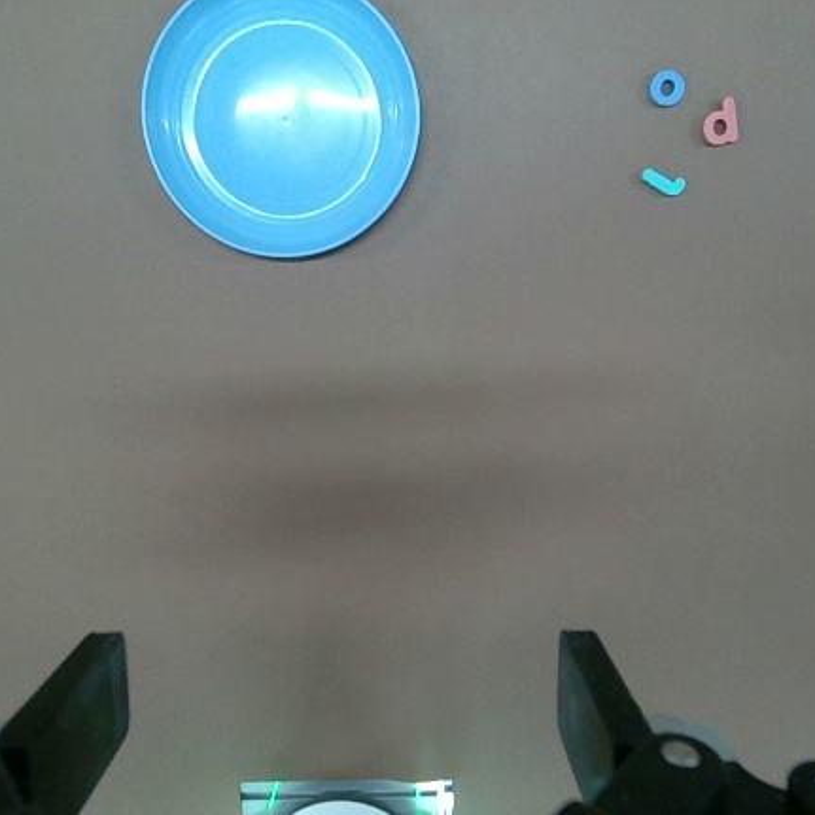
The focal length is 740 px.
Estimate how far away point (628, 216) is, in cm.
55.9
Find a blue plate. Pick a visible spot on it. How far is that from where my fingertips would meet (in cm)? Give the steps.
Where the fingertips would meet: at (345, 646), depth ≈ 16.4 cm
Blue plate: at (278, 87), depth ≈ 53.2 cm
Forward = object depth − fingertip depth = 53.2 − 16.4 = 36.8 cm
Right of the fingertips ≈ -7.2 cm
Down from the fingertips ≈ -26.7 cm
Total distance = √(forward² + right² + down²) = √(36.8² + (-7.2)² + (-26.7)²) = 46.0 cm
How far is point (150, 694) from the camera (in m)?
0.641
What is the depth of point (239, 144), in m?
0.540
